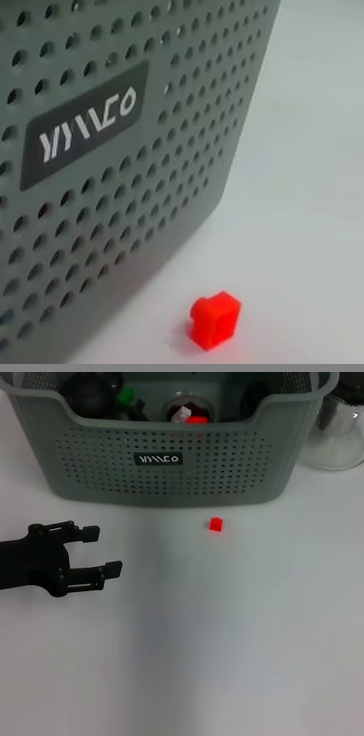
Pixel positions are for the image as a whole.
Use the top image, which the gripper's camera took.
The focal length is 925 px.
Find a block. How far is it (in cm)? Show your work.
Location: (215, 319)
Endpoints: (215, 294), (215, 347)
Size in the image = 347 - 294 = 53 px
True size ≈ 1.9 cm
Depth = focal length * true size / size in the image = 925 * 1.9 / 53 = 33.2 cm
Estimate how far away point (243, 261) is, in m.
0.40
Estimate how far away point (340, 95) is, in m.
0.60
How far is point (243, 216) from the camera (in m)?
0.43
